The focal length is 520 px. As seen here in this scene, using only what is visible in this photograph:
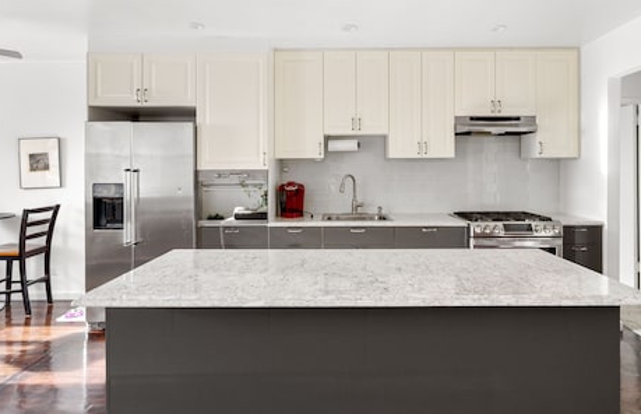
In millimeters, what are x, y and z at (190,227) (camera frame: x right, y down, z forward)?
(-1059, 163, 4309)

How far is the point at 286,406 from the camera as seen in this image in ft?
6.23

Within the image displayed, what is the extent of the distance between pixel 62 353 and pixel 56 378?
49 centimetres

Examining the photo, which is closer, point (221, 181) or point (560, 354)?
point (560, 354)

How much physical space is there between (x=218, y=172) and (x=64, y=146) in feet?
5.64

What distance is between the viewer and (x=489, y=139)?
4.97 m

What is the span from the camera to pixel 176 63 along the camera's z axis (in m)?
4.45

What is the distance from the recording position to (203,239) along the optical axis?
4.40 m

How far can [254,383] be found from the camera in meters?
1.90

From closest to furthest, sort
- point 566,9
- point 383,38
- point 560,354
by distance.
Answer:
point 560,354, point 566,9, point 383,38

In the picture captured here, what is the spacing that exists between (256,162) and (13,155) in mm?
2654

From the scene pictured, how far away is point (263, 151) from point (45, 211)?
213 cm

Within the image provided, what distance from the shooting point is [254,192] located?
15.9ft

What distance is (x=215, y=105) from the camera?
4.45 metres

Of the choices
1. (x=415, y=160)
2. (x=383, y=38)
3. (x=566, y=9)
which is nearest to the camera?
(x=566, y=9)

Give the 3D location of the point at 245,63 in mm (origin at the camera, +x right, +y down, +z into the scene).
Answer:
(-638, -1219, 4429)

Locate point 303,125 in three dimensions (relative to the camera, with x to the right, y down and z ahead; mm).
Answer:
(-145, -724, 4594)

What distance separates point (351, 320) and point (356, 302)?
244mm

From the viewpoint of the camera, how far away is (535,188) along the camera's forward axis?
4990mm

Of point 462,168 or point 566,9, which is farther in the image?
point 462,168

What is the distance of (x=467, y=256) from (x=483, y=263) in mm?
184

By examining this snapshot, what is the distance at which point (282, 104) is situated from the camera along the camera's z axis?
459 cm
